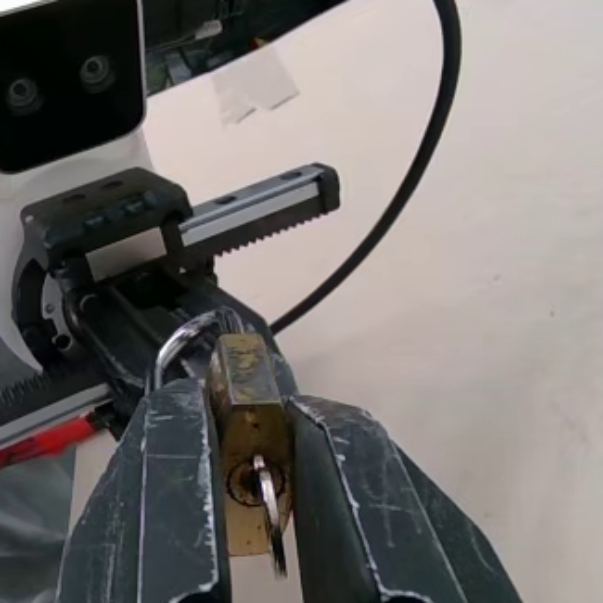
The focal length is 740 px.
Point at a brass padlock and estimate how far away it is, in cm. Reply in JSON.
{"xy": [251, 431], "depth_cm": 9.4}
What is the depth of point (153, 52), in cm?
17.2
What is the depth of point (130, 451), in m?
0.077
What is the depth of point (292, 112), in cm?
51.8
